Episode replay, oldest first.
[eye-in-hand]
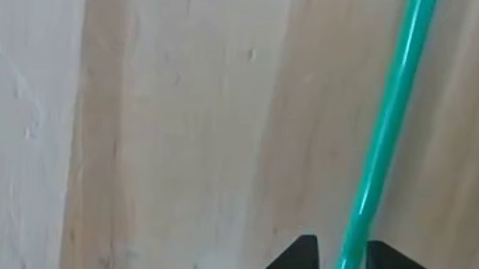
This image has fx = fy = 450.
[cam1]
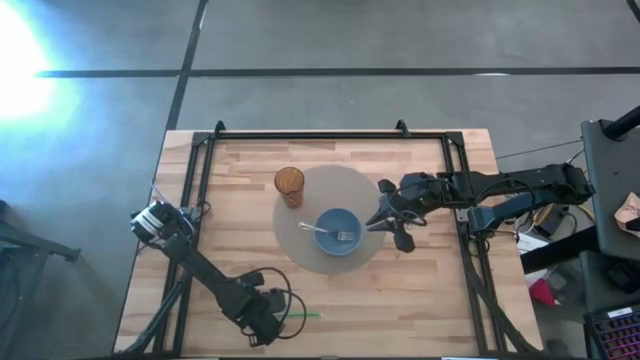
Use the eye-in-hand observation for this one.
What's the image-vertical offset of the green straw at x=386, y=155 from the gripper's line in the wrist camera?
Jog 0.9 in up.
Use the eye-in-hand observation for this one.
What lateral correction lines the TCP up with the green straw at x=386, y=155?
Just about 0.5 in right.
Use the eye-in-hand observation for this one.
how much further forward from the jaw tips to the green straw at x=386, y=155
0.6 in from the fingertips.
